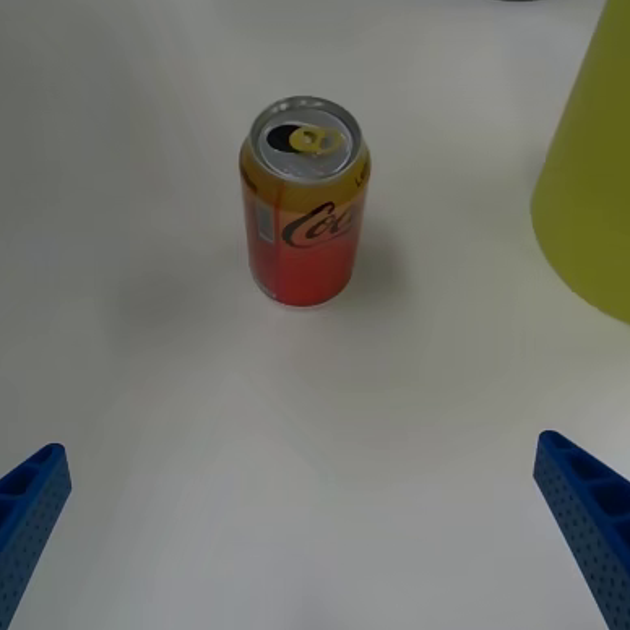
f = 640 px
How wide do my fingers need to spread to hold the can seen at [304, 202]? 0.060 metres
